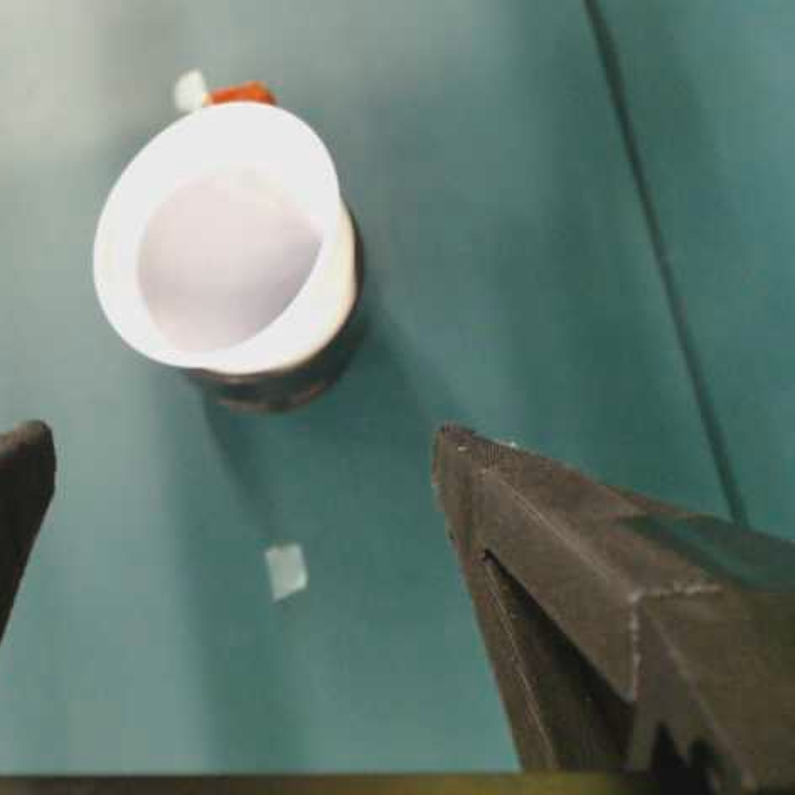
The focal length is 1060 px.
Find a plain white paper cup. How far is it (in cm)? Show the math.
Position in the image: (224, 236)
Edge pixels: (214, 106), (231, 373)
Size in the image = √((231 - 214)² + (373 - 106)²) = 268 px
True size ≈ 7.9 cm
Distance from the camera = focal length · true size / size in the image = 1060 · 7.9 / 268 = 31.2 cm
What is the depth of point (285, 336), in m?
0.296
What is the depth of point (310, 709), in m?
0.356
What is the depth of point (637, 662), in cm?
6.7
